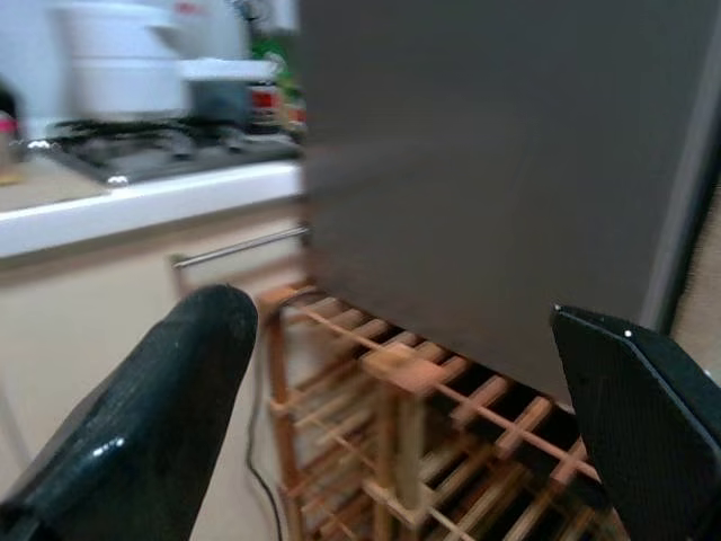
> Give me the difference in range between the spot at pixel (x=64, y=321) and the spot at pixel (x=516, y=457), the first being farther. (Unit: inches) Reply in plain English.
From the camera, the spot at pixel (x=64, y=321) is more distant than the spot at pixel (x=516, y=457) by 3.5 inches.
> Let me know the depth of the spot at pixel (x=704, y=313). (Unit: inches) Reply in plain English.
The estimated depth of the spot at pixel (x=704, y=313) from the camera is 12.5 inches.
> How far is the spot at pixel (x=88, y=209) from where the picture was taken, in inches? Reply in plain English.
The distance between the camera and the spot at pixel (x=88, y=209) comes out to 17.8 inches.
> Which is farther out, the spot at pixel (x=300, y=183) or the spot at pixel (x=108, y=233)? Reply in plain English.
Seen from the camera, of the spot at pixel (x=300, y=183) and the spot at pixel (x=108, y=233) the further one is the spot at pixel (x=300, y=183).
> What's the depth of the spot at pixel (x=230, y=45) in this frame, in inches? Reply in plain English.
The estimated depth of the spot at pixel (x=230, y=45) from the camera is 34.8 inches.
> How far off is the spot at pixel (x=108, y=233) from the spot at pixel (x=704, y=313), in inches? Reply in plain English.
Straight-line distance, the spot at pixel (x=704, y=313) to the spot at pixel (x=108, y=233): 21.1 inches.
